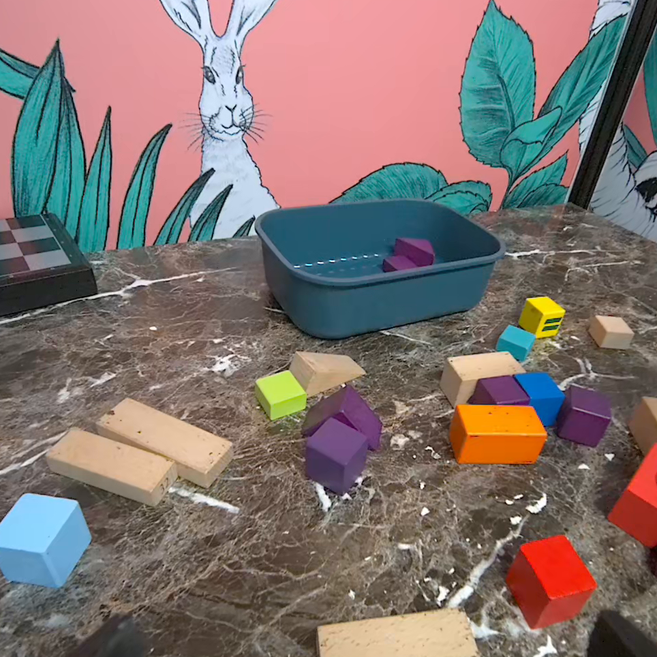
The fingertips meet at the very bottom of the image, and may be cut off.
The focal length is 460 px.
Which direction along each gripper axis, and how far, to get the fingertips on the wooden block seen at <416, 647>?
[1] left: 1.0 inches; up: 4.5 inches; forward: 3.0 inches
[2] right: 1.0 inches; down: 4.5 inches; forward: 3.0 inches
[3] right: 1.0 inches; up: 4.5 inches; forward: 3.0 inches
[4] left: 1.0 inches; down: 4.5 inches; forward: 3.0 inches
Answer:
[2] right: 1.0 inches; down: 4.5 inches; forward: 3.0 inches
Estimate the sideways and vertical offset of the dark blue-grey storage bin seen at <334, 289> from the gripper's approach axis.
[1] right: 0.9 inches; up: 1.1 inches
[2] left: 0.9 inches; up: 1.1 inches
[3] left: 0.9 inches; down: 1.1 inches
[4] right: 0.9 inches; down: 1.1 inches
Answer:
[3] left: 0.9 inches; down: 1.1 inches
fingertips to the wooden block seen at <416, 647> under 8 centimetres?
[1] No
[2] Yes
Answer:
[1] No
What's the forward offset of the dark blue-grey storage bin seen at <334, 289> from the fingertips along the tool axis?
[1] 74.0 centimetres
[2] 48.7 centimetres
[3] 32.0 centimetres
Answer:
[3] 32.0 centimetres
